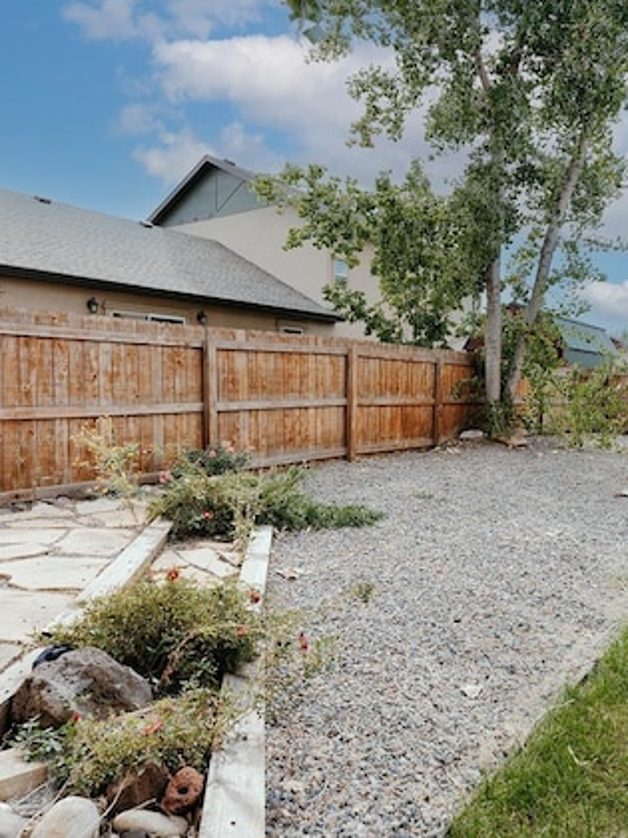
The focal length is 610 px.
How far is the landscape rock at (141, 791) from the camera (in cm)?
172.9
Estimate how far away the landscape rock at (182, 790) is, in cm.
172.2
